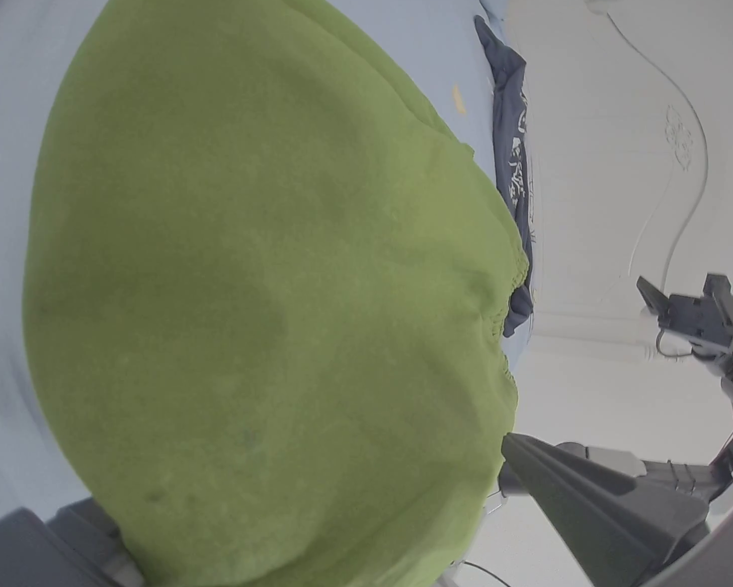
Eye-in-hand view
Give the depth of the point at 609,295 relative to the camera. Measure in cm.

approx. 60.9 centimetres

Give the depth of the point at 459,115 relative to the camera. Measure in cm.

approx. 24.2 centimetres

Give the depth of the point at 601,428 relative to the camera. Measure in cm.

approx. 53.0 centimetres

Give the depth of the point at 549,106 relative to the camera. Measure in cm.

approx. 66.0 centimetres

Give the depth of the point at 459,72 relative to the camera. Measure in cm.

approx. 24.7 centimetres

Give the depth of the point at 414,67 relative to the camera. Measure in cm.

approx. 16.7 centimetres

